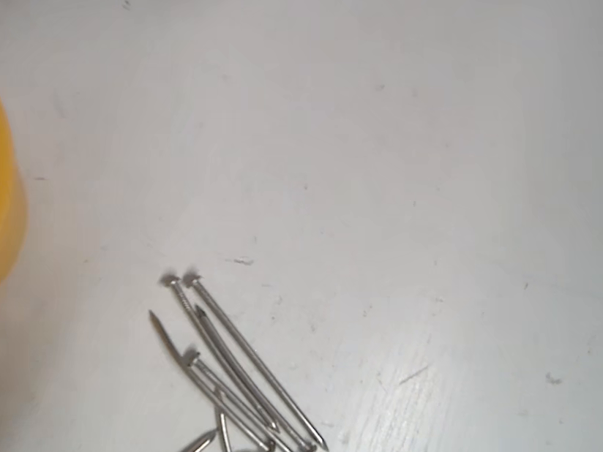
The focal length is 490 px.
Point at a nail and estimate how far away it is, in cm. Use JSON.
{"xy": [193, 279], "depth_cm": 21.0}
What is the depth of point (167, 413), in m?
0.200
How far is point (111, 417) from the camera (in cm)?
19.6
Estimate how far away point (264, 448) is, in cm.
20.4
